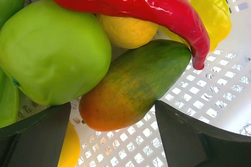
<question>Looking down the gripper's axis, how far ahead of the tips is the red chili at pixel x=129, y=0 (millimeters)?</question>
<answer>6 mm.</answer>
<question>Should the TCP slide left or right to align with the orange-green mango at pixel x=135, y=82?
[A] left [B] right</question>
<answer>B</answer>
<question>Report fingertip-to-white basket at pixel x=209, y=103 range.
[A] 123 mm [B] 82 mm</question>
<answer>B</answer>
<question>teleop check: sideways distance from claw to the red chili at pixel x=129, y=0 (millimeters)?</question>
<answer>10 mm right.</answer>
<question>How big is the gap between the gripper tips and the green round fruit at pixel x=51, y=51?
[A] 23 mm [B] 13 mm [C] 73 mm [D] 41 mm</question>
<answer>C</answer>
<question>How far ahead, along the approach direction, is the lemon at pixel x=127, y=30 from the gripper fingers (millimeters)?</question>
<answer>16 mm.</answer>
